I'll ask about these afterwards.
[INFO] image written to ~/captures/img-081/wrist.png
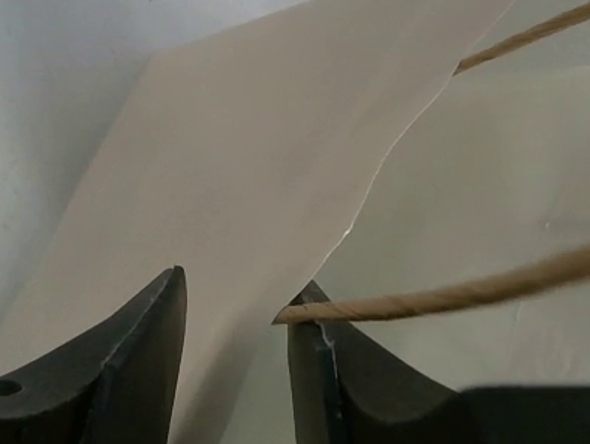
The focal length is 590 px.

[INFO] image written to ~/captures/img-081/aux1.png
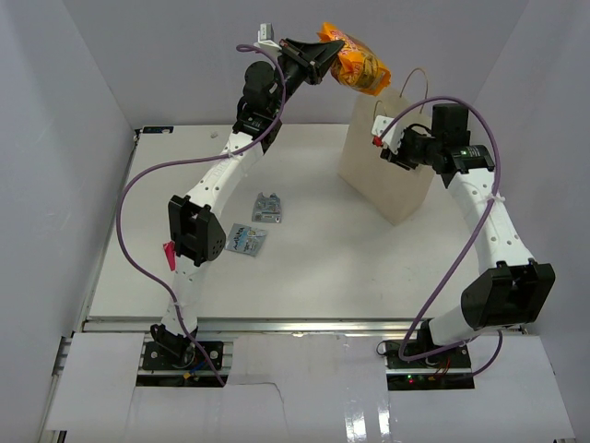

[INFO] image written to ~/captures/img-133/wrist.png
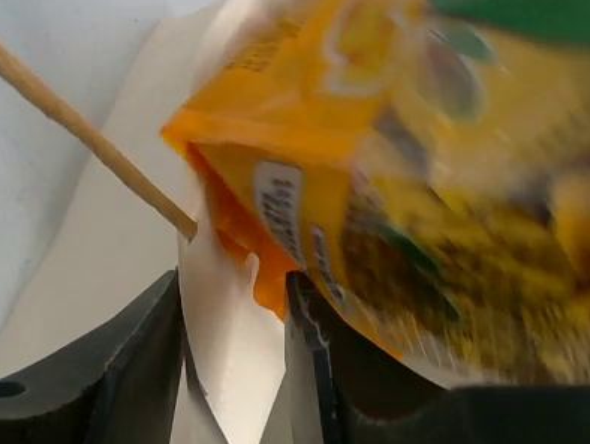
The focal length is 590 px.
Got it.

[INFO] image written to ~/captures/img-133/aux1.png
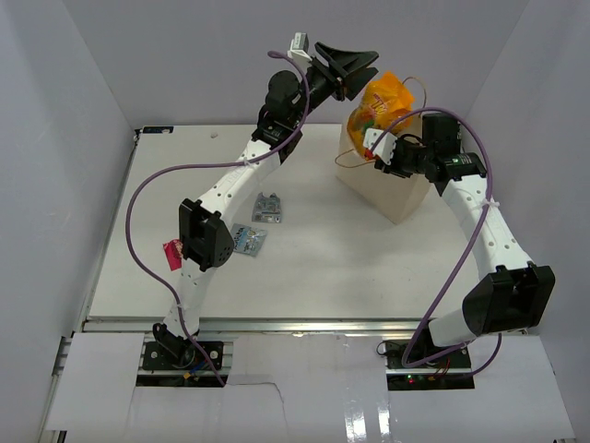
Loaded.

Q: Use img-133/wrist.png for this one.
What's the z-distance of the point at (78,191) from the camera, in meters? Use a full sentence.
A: Relative to the camera, the point at (78,191) sits at a depth of 0.360 meters.
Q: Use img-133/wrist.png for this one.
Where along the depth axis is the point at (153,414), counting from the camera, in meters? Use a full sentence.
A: The point at (153,414) appears at a camera distance of 0.103 meters.
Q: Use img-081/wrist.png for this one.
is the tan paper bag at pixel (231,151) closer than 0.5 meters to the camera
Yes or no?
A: Yes
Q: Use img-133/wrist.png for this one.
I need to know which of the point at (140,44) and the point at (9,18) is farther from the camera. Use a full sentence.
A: Of the point at (140,44) and the point at (9,18), the camera is farther from the point at (140,44).
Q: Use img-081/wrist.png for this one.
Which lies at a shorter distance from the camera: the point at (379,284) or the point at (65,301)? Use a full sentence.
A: Between the point at (379,284) and the point at (65,301), the one more in the foreground is the point at (65,301).
